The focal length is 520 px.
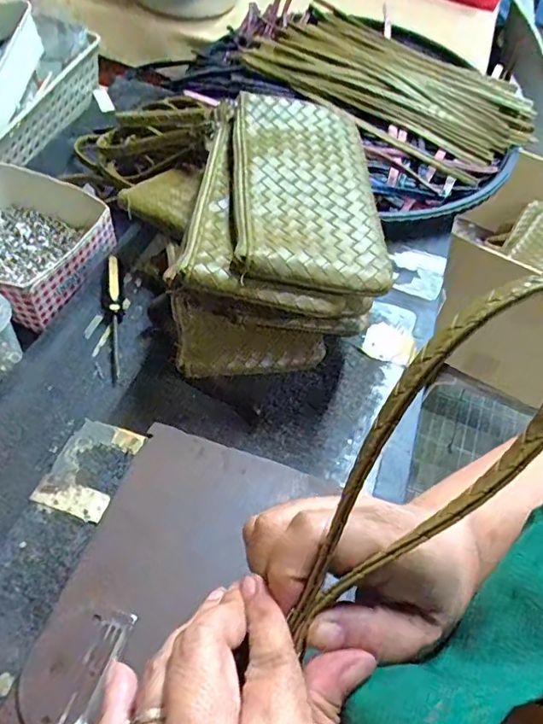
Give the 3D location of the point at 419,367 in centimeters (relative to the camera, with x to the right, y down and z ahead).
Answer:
(4.5, 0.2, 16.0)

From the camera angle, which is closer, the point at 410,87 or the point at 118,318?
the point at 118,318

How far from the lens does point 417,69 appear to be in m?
0.722

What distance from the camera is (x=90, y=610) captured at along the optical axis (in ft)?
0.922

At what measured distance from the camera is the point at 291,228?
364mm

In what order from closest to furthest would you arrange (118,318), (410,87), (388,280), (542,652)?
(542,652), (388,280), (118,318), (410,87)

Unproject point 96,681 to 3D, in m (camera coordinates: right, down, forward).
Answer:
(-0.087, 0.159, 0.261)

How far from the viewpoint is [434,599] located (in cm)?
19.6

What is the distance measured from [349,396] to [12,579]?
10.76 inches

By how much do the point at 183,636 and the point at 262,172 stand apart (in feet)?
1.051

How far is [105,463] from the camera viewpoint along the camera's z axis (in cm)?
34.9

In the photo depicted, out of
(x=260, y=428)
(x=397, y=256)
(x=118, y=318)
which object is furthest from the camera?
(x=397, y=256)

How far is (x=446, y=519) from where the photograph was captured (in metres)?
0.177

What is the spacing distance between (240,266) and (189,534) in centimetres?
16.8

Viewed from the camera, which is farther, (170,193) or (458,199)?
(458,199)

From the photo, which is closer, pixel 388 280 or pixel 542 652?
pixel 542 652

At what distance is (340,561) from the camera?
188 millimetres

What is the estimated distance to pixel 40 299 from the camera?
1.457 feet

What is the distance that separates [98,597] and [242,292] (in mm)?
196

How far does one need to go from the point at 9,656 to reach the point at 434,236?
1.756ft

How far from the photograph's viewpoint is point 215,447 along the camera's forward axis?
34.7 cm

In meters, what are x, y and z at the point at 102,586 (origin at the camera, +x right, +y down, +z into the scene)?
(-0.093, 0.124, 0.290)

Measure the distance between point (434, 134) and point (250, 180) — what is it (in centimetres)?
38.2
